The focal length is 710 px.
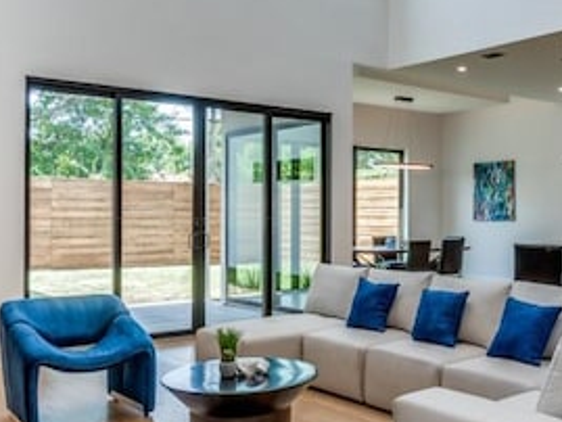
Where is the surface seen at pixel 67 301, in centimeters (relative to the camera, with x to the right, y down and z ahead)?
(-145, 64, 542)

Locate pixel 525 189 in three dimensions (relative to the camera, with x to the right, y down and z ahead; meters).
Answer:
(4.15, -0.38, 11.62)

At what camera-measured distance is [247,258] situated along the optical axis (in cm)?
839

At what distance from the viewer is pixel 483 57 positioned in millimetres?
8043

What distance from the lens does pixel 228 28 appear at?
802 centimetres

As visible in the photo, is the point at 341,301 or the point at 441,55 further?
the point at 441,55

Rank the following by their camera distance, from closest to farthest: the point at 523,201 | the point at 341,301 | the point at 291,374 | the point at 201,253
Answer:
the point at 291,374
the point at 341,301
the point at 201,253
the point at 523,201

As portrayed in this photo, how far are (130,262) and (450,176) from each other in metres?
7.50

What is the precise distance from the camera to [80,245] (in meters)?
7.18

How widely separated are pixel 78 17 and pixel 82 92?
69cm

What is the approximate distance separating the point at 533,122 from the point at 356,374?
802cm

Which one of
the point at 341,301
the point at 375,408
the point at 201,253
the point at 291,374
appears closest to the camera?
the point at 291,374

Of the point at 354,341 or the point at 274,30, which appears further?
the point at 274,30

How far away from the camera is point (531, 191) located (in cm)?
1151

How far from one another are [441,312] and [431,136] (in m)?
8.90

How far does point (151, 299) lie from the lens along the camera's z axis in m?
7.59

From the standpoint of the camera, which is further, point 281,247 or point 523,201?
point 523,201

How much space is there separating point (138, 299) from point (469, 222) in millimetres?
7138

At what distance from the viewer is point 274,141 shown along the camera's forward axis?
8.49 m

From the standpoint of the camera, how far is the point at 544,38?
703 centimetres

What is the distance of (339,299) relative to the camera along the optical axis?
602 centimetres

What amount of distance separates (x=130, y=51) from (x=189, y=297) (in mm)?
2547

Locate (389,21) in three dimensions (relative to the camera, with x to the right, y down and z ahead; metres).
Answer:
(1.41, -2.42, 9.07)
